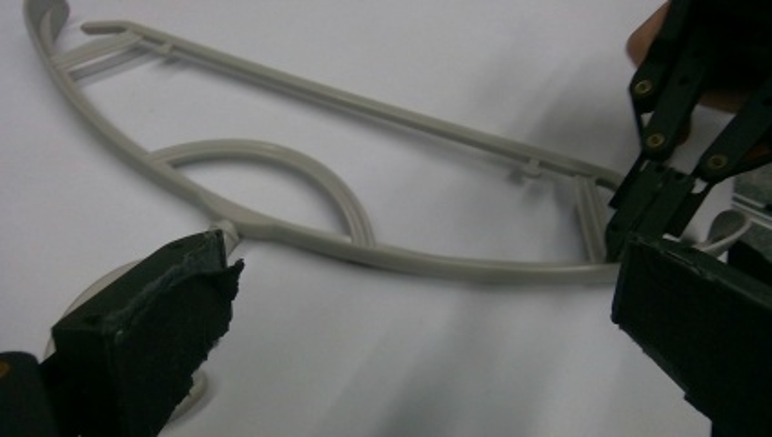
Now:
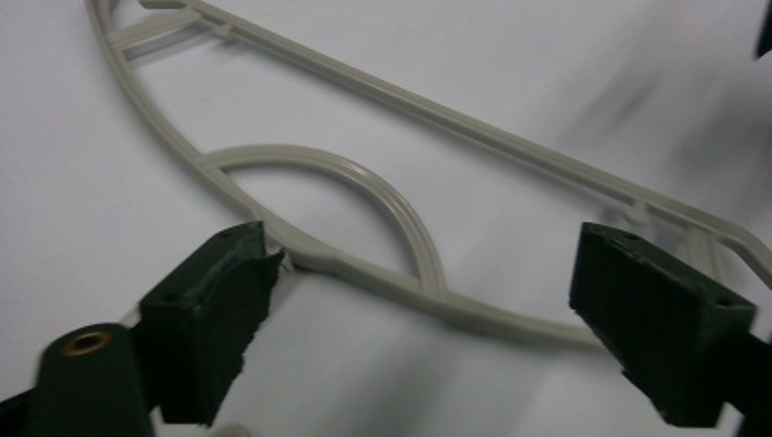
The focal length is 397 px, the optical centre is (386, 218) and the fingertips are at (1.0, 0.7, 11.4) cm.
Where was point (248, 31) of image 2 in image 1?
[187, 49]
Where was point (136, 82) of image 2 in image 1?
[83, 98]
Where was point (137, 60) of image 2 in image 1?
[83, 80]
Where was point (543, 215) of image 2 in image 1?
[456, 177]
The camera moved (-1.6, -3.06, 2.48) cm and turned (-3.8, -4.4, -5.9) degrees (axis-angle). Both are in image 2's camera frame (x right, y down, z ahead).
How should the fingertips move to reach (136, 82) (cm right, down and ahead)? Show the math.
Same point in image 1: (83, 98)
Lens distortion: small
Corrected for the turn = (83, 98) rotated by (3.8, 4.4, 5.9) degrees = (137, 47)
Parallax in y = 47 - 82 = -35 px
Pixels from centre = 47 - 218 = -171 px
Depth = (focal length × move down - pixels from centre × move ahead) / parallax = (397 × (-3.06) - (-171) × 2.48) / (-35) = (-1214.82 - (-424.08)) / (-35) = -790.74 / (-35) = 22.6 cm
Right of the camera ≈ -14.4 cm
Down from the camera ≈ -7.9 cm
From the fingertips = (right, down, depth) - fingertips = (-14.4, -7.9, 22.6) - (1.0, 0.7, 11.4) = (-15.4, -8.6, 11.2) cm
Is that point where the fingertips would close? no
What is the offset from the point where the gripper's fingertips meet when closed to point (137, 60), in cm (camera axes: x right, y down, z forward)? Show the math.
Same point in image 1: (83, 80)
Lens distortion: small
Corrected for the turn = (83, 80) rotated by (3.8, 4.4, 5.9) degrees = (138, 29)
Parallax in y = 29 - 60 = -31 px
Pixels from centre = 29 - 218 = -189 px
Depth = (focal length × move down - pixels from centre × move ahead) / parallax = (397 × (-3.06) - (-189) × 2.48) / (-31) = (-1214.82 - (-468.72)) / (-31) = -746.1 / (-31) = 24.1 cm
Right of the camera ≈ -15.3 cm
Down from the camera ≈ -9.7 cm
From the fingertips = (right, down, depth) - fingertips = (-15.3, -9.7, 24.1) - (1.0, 0.7, 11.4) = (-16.3, -10.4, 12.7) cm
Is that point where the fingertips would close? no
